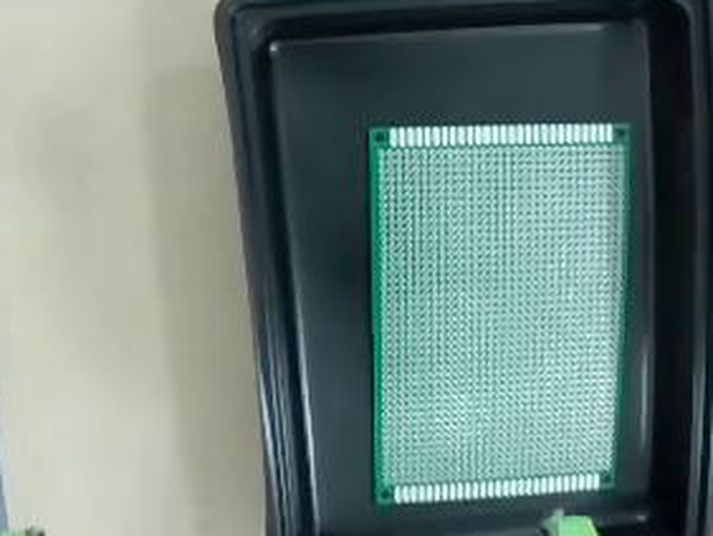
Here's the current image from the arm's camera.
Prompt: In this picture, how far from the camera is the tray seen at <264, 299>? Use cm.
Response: 24.1 centimetres.

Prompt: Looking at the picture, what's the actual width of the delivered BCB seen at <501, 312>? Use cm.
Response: 8.0 centimetres.

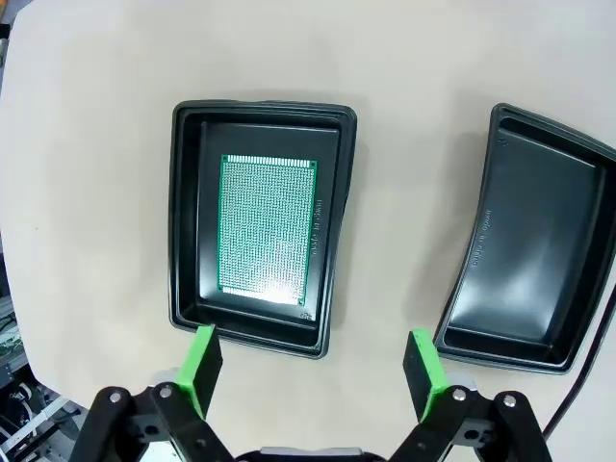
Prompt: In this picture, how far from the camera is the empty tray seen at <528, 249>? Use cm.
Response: 23.9 centimetres.

